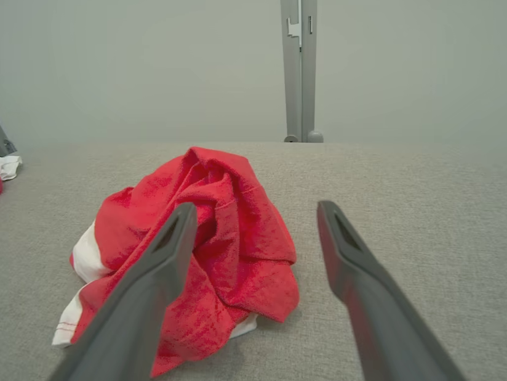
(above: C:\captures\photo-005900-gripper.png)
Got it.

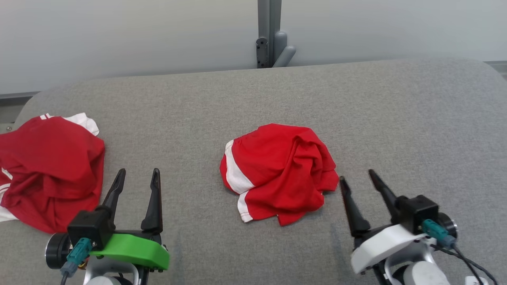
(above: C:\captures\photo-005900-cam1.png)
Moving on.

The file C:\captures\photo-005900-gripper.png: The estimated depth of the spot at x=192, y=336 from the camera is 176 mm.
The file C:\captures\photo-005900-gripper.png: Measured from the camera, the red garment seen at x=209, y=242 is 190 mm away.
